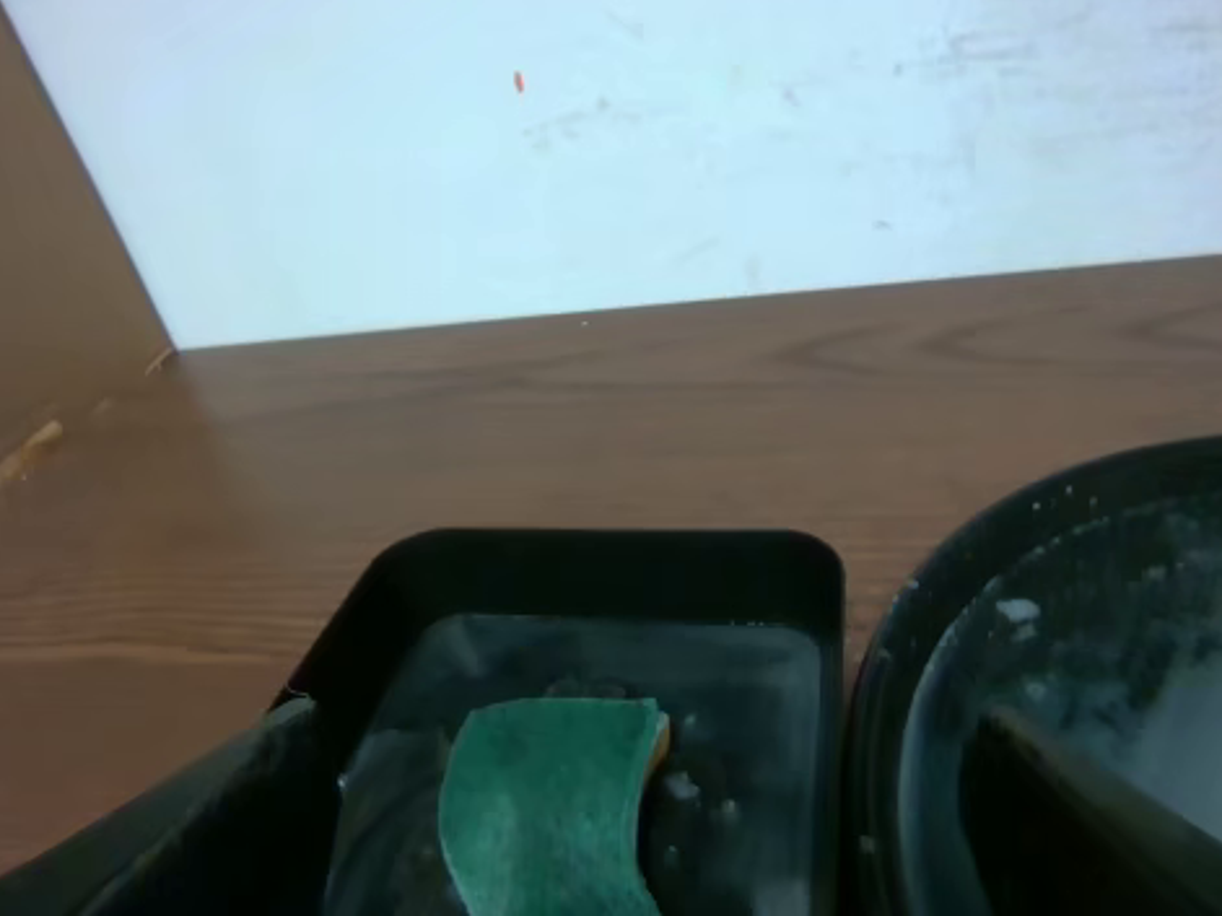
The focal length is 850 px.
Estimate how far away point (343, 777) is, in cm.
30.1
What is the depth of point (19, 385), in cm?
57.3
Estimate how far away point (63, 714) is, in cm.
35.4
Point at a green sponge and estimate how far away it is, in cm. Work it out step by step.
Position in the image: (553, 759)
Opposite edges: (439, 807), (636, 807)
Size in the image = 636 - 439 = 197 px
Real size: about 5.9 cm
Distance = focal length * real size / size in the image = 850 * 5.9 / 197 = 25.5 cm
